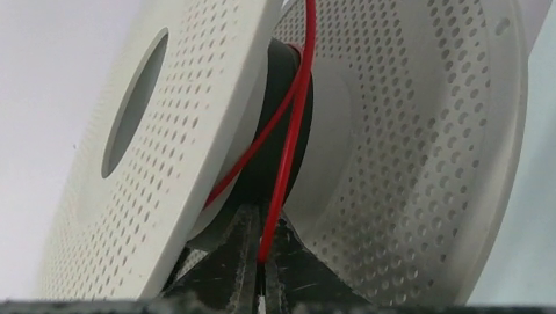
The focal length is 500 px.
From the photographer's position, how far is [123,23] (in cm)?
59.1

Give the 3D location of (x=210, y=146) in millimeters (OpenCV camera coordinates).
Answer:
(-13, -2, 99)

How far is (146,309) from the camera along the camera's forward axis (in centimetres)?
3.5

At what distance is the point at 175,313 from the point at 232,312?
1.65 inches

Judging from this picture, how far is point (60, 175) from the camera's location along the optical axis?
1.951 feet

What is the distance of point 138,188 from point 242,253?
47 mm

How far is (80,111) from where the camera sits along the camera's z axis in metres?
0.593

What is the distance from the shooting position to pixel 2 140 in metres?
0.585

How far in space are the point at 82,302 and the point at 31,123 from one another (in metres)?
0.622

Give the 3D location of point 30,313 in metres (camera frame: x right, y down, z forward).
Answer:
(-0.017, 0.011, 0.034)

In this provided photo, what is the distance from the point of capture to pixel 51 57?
0.584 metres

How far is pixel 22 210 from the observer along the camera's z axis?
1.946 ft

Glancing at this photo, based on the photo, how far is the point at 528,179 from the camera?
19.32 inches

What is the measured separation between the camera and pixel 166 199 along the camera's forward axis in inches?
4.37

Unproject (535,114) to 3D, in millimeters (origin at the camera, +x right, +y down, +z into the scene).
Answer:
(267, -45, 524)
